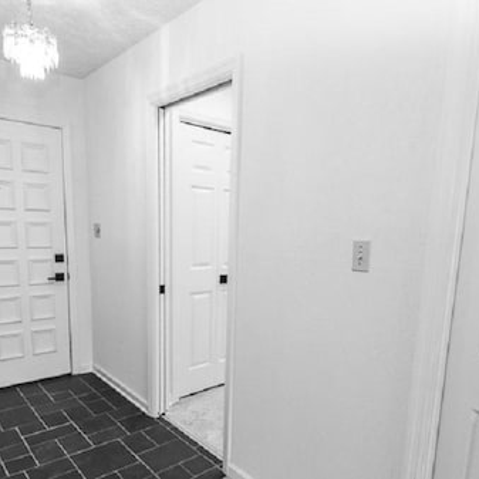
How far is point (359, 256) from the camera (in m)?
1.334
